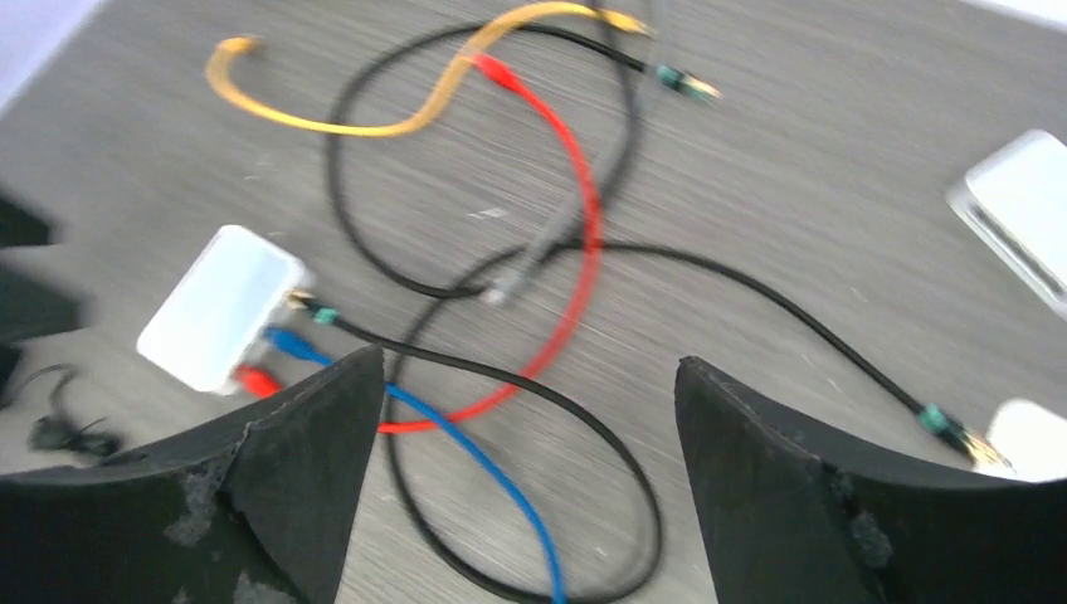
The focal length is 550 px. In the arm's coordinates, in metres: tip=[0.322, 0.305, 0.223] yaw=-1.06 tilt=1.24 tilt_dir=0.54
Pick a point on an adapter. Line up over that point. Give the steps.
Adapter: pixel (198, 340)
Where the gripper would land: (565, 445)
Error right in the picture ≈ -0.240 m
Error up in the picture ≈ 0.066 m
Picture right, in the arm's axes = (cos(yaw), sin(yaw)) = (cos(-1.06), sin(-1.06)) = (0.489, -0.872)
Picture up, in the arm's axes = (-sin(yaw), cos(yaw)) = (0.872, 0.489)
Move = error right × picture right + error up × picture up = -0.240 × (0.489, -0.872) + 0.066 × (0.872, 0.489) = (-0.060, 0.242) m
Goal = tip + move = (0.322, 0.305) + (-0.060, 0.242) = (0.262, 0.547) m
Length of the move = √((-0.060)² + 0.242²) = 0.249 m
Lined up before moving (within 0.02 m)? 0.249 ≥ 0.02, so no
